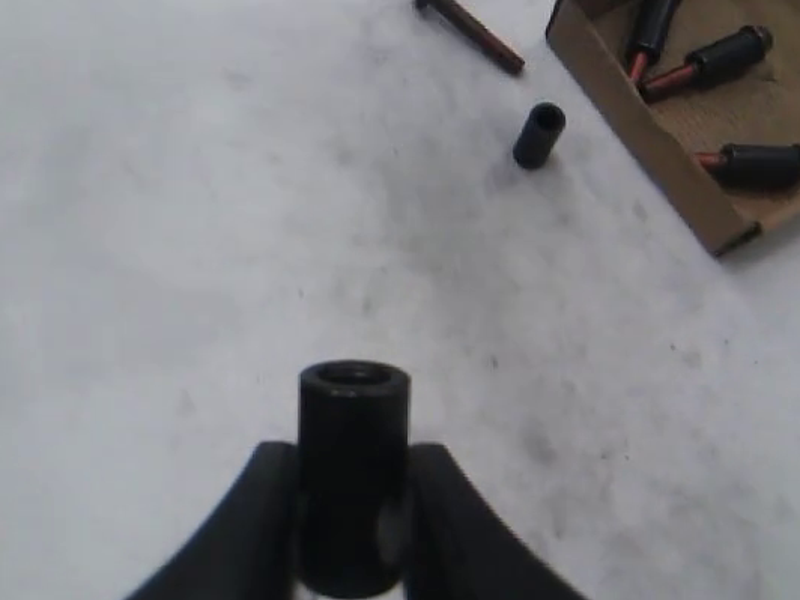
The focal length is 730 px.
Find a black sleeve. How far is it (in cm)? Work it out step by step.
Pixel: (351, 414)
Edge pixels: (353, 360), (353, 599)
Span in pixels = 599 - 360 = 239 px
Real span ≈ 3.6 cm
Depth = focal length * real span / span in pixels = 730 * 3.6 / 239 = 11.0 cm
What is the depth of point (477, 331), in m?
0.355
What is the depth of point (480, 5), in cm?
41.3
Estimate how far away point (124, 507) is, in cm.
32.8
